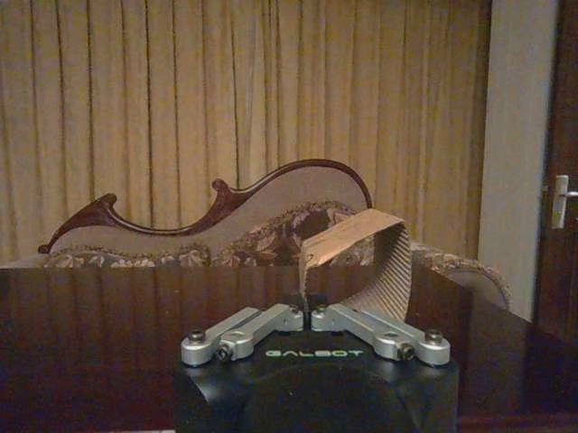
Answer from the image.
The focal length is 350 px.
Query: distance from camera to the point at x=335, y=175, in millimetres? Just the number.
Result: 1862
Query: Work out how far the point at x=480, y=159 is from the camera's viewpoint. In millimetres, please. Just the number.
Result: 2490
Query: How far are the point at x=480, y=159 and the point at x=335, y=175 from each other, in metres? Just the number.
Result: 1.302
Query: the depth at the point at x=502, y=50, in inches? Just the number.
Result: 75.1
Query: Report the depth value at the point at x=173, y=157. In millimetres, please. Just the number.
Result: 2309
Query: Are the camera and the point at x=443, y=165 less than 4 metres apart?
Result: yes
